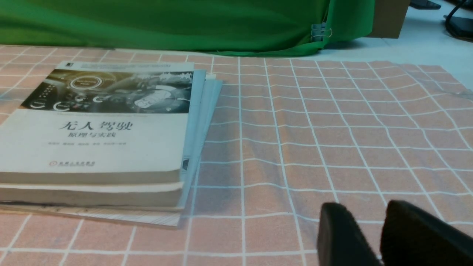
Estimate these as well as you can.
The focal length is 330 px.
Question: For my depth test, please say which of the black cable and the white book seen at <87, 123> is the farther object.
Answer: The black cable is more distant.

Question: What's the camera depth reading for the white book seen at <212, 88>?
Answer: Close to 46.8 cm.

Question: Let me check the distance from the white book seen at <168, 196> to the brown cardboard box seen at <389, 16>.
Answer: Somewhere around 55.5 cm.

